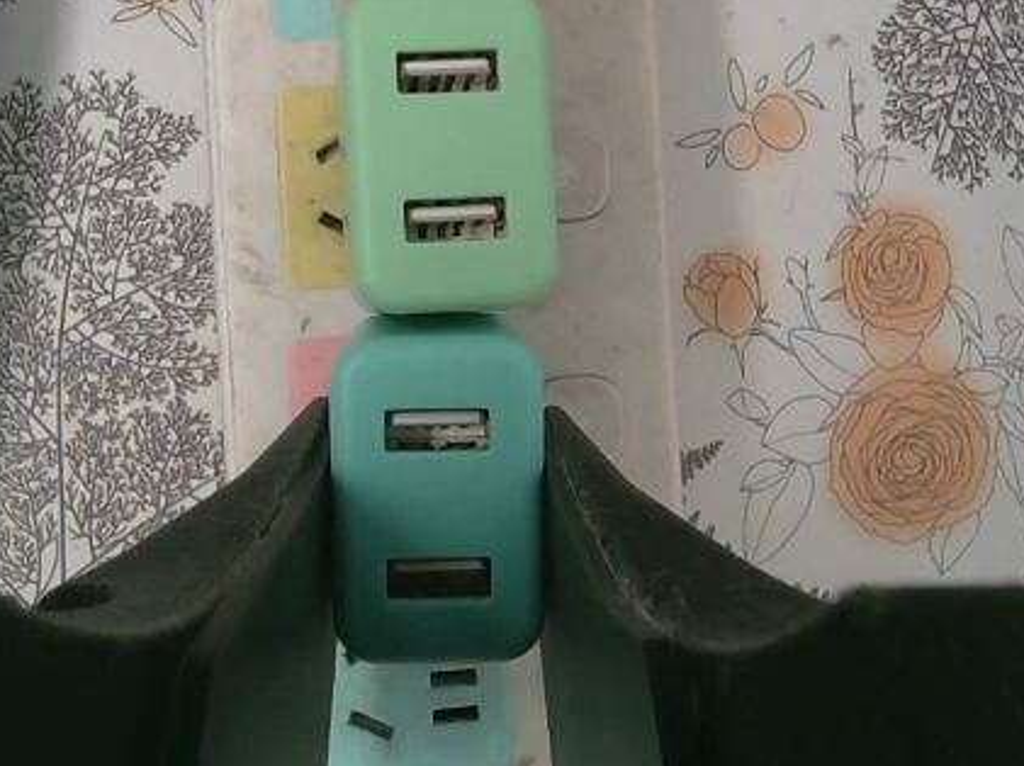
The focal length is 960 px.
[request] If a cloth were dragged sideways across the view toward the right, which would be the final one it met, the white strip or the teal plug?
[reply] the white strip
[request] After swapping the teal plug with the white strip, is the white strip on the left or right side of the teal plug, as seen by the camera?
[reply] left
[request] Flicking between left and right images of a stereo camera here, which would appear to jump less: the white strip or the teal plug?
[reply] the white strip
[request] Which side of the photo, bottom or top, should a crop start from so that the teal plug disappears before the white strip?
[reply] bottom
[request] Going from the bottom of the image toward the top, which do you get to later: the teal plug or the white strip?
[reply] the white strip
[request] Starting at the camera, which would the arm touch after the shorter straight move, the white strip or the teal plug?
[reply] the teal plug
